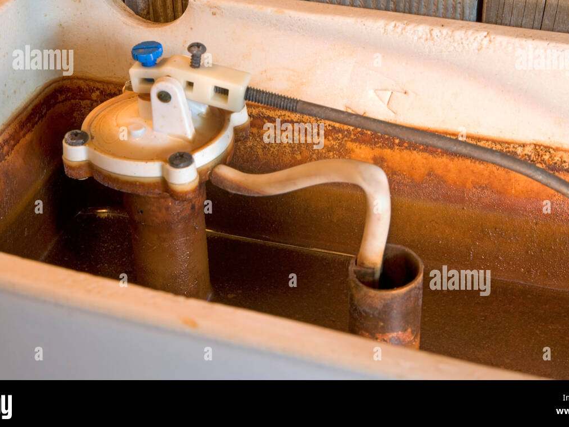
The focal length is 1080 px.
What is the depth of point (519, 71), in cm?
48.8
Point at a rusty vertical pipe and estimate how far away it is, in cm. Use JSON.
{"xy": [170, 243], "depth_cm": 48.6}
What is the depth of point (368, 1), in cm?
52.2
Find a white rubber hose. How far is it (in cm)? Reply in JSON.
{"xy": [317, 178], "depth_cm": 44.7}
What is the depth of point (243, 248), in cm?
56.9
